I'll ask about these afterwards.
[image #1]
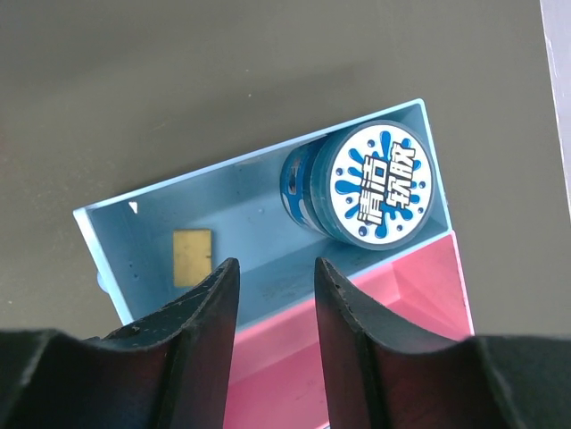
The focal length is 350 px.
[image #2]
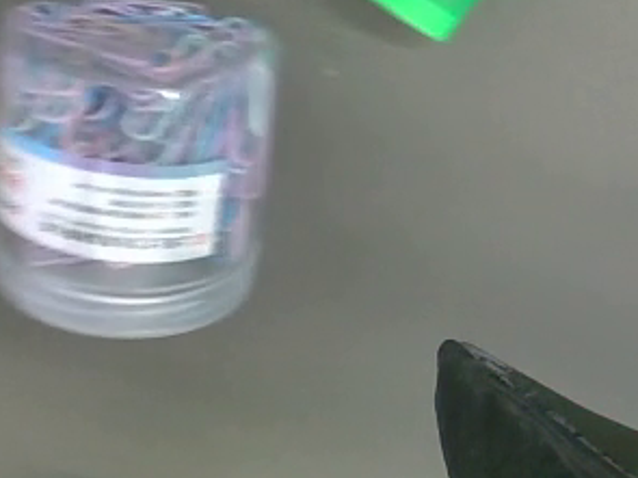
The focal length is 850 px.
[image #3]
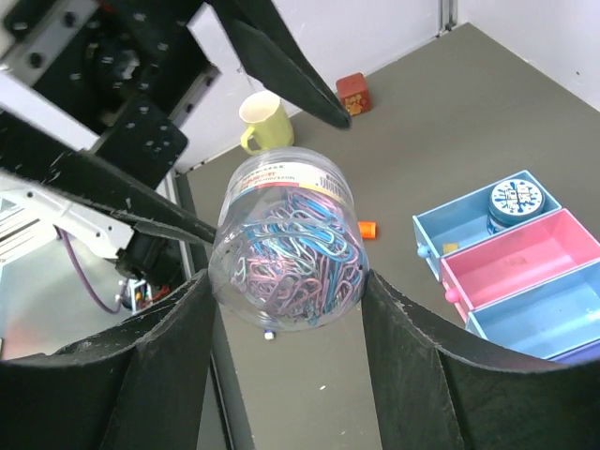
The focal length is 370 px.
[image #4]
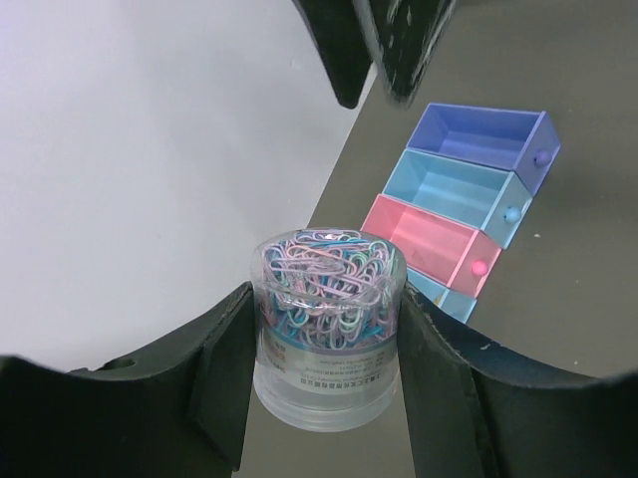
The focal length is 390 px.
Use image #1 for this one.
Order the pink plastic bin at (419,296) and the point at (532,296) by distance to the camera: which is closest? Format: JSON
{"value": "pink plastic bin at (419,296)"}
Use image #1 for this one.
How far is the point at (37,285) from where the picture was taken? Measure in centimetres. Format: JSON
{"value_cm": 19.3}
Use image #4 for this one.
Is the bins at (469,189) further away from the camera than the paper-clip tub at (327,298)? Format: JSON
{"value": true}
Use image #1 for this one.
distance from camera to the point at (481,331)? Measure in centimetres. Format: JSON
{"value_cm": 31.8}
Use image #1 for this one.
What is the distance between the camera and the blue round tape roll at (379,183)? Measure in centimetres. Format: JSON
{"value_cm": 17.1}
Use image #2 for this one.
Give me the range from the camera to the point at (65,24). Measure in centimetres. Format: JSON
{"value_cm": 17.0}
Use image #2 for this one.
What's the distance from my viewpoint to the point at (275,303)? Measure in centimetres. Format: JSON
{"value_cm": 22.9}
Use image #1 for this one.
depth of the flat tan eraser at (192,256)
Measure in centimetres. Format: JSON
{"value_cm": 20.4}
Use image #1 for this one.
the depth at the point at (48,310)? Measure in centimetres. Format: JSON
{"value_cm": 19.7}
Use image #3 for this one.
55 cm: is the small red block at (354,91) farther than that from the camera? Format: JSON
{"value": true}
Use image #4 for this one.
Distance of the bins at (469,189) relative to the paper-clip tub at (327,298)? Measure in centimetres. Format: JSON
{"value_cm": 47.6}
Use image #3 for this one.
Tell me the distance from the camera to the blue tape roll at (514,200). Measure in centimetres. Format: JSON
{"value_cm": 48.0}
